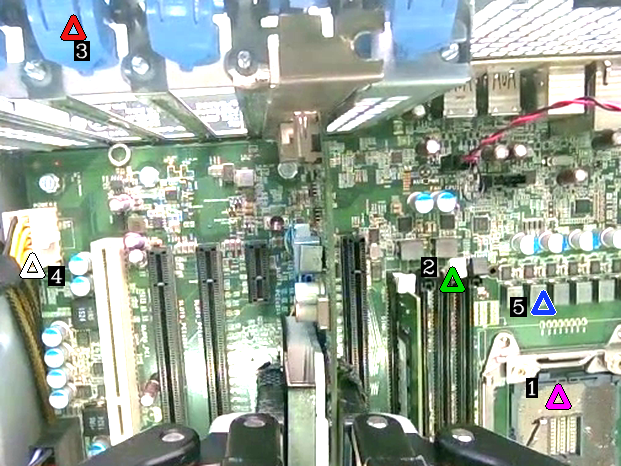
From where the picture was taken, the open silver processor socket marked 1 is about 9 inches away.
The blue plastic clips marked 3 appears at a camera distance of 3 inches.
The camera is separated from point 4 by 7 inches.
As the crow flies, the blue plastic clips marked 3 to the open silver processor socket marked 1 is 9 inches.
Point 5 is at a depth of 9 inches.
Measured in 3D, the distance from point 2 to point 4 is 6 inches.
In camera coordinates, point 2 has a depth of 8 inches.
